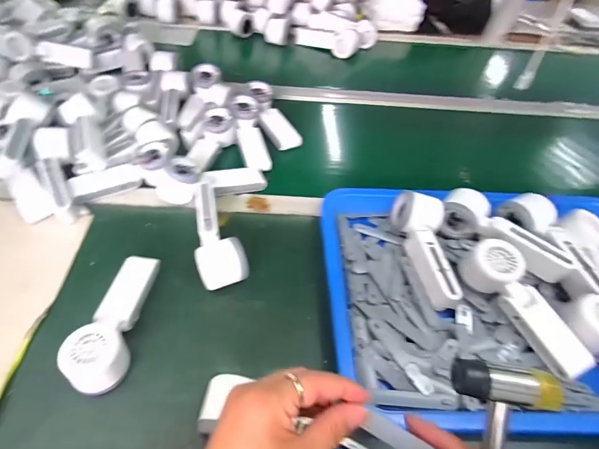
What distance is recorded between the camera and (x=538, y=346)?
0.427m

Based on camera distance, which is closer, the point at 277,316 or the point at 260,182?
the point at 277,316

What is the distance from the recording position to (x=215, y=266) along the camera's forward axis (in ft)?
1.422

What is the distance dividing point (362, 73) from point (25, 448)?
1.182 metres

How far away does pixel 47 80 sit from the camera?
69.4cm

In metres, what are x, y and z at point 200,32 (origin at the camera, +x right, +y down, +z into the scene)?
(-0.314, -0.606, 1.064)

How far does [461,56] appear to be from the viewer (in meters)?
1.167

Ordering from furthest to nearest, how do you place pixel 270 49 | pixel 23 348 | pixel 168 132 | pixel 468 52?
pixel 468 52 > pixel 270 49 > pixel 168 132 > pixel 23 348

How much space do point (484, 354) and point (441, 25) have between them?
1141mm

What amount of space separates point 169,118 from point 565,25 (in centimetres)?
153.5

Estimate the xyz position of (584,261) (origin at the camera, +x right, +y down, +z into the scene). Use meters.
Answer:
(0.362, 0.047, 0.483)

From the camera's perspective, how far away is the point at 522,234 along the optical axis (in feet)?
1.608

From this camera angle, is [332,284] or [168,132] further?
[168,132]

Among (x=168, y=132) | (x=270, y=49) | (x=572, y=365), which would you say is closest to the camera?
(x=572, y=365)

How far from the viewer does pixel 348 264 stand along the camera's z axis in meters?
0.481

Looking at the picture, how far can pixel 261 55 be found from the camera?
104.8cm

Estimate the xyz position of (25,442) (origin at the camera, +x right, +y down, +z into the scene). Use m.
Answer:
(-0.279, 0.222, 0.326)

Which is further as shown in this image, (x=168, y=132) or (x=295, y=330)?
(x=168, y=132)

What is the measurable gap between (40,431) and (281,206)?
0.411 m

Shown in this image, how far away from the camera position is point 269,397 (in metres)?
0.220

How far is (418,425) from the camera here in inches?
10.72

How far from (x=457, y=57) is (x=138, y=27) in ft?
3.178

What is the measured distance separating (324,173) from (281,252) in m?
1.895
